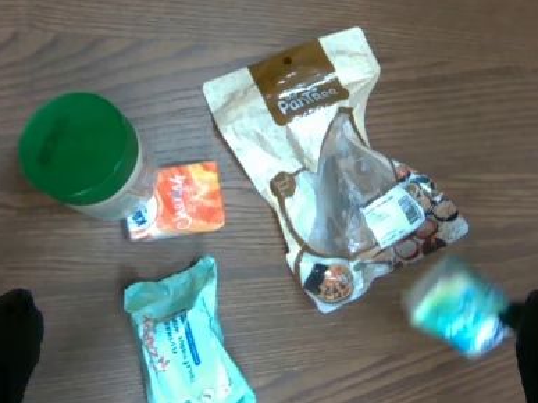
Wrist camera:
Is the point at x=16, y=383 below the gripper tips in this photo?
yes
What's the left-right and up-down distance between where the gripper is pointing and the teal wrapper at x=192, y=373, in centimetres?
left 5.0 and down 21.9
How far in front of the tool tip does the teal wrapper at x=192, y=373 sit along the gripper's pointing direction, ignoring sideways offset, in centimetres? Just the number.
15.8
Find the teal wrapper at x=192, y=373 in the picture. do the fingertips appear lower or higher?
higher
